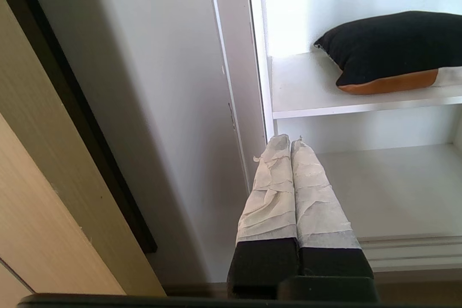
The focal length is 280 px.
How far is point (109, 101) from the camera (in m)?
0.41
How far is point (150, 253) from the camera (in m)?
0.64
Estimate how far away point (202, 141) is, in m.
0.45
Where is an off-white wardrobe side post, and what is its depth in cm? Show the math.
Position in the image: (238, 106)
Opposite edges: (232, 94), (259, 89)
Apparent size = √((259 - 232)² + (94 - 89)²) = 27 px
Physical size ≈ 3.8 cm
Distance = focal length × physical size / apparent size = 280 × 3.8 / 27 = 39.4 cm
